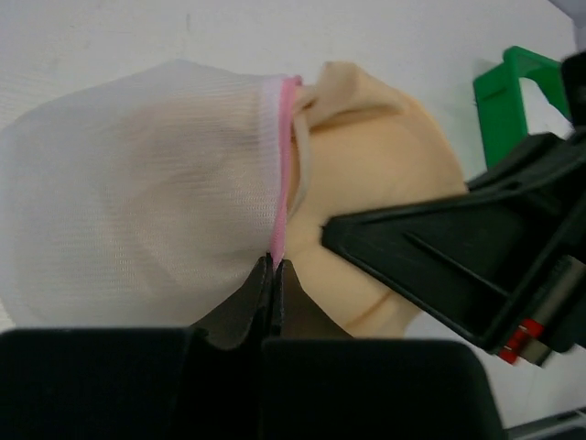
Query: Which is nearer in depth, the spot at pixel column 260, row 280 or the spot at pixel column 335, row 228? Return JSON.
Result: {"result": "spot at pixel column 260, row 280"}
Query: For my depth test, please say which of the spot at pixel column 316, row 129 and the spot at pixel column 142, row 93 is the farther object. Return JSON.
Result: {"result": "spot at pixel column 142, row 93"}
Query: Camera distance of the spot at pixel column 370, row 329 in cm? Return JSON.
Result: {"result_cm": 17.1}
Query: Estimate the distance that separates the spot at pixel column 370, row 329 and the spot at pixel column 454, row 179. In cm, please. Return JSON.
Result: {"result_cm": 7.9}
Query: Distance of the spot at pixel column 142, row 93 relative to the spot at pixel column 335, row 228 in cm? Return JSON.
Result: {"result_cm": 19.2}
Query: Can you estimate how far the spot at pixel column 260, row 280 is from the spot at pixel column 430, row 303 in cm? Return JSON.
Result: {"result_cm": 8.5}
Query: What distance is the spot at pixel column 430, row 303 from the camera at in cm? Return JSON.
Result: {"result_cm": 15.8}
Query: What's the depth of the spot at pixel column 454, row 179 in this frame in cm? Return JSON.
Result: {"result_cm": 15.5}
